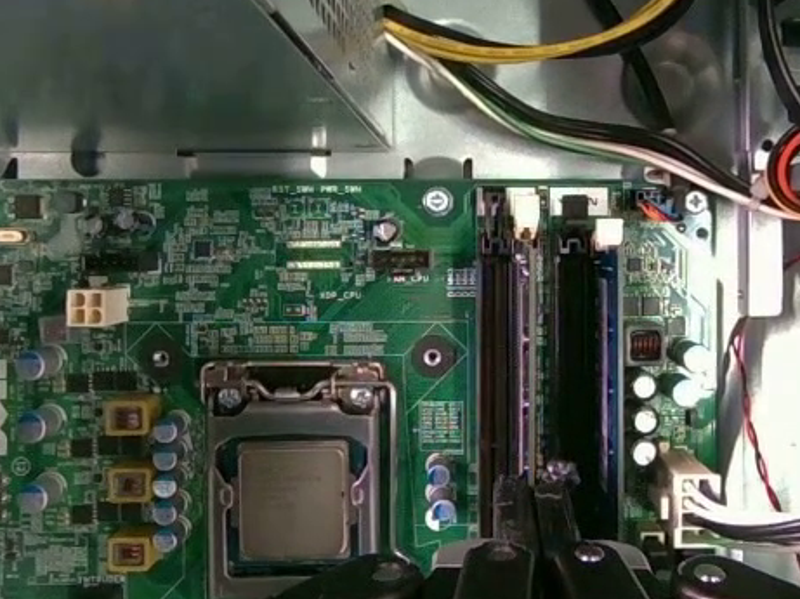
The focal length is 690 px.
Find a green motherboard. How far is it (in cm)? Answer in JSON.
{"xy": [335, 266], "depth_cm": 19.2}
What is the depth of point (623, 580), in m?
0.09
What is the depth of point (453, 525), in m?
0.19
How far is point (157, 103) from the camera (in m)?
0.13
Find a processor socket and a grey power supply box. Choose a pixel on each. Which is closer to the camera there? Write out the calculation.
Processor socket: at (292, 495), depth ~ 18.6 cm
Grey power supply box: at (110, 21), depth ~ 7.9 cm
Comparison: 7.9 < 18.6
Answer: grey power supply box
